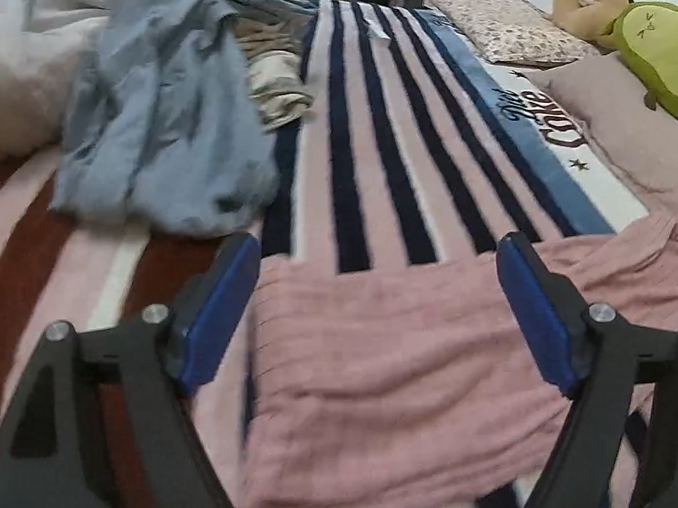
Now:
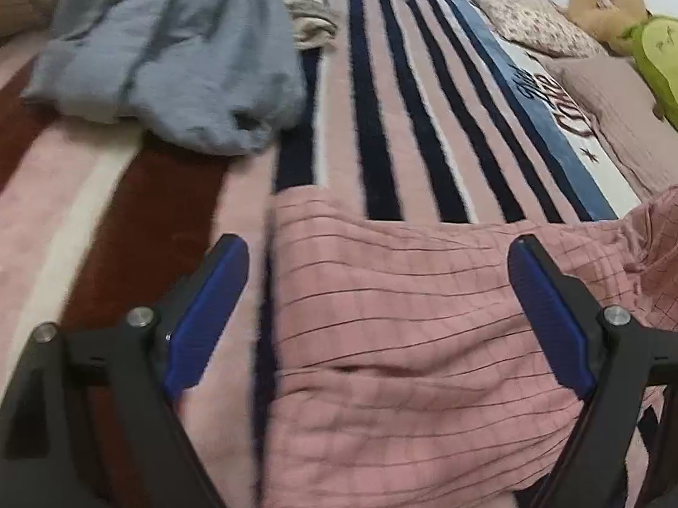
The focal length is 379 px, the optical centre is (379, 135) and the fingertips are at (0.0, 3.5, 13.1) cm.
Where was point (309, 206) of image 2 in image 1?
[274, 273]
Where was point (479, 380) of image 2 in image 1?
[440, 395]
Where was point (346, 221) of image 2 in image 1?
[302, 282]
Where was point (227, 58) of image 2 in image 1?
[208, 153]
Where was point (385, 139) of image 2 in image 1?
[358, 196]
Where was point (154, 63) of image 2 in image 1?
[149, 168]
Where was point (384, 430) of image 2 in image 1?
[336, 439]
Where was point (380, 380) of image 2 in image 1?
[330, 402]
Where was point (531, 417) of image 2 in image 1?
[500, 424]
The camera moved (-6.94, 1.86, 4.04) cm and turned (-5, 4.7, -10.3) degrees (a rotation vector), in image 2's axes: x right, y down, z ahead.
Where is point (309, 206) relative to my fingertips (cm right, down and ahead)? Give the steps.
In image 1: (274, 273)
Lens distortion: too large to triangulate
Depth by eye ≈ 20.3 cm
Right of the camera = (x - centre x) × depth / focal length = (309 - 379) × 20.3 / 379 = -3.7 cm
Down from the camera = (y - centre y) × depth / focal length = (206 - 135) × 20.3 / 379 = 3.8 cm
From the fingertips = (right, down, depth) - fingertips = (-3.7, 3.8, 20.3) - (0.0, 3.5, 13.1) = (-3.7, 0.3, 7.2) cm
Is that point where the fingertips would close? no
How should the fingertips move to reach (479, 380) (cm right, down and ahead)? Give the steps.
In image 1: (440, 395)
Lens distortion: too large to triangulate
Depth by eye ≈ 16.3 cm
Right of the camera ≈ 5.2 cm
Down from the camera ≈ 12.9 cm
From the fingertips = (right, down, depth) - fingertips = (5.2, 12.9, 16.3) - (0.0, 3.5, 13.1) = (5.2, 9.4, 3.2) cm
Is that point where the fingertips would close? no
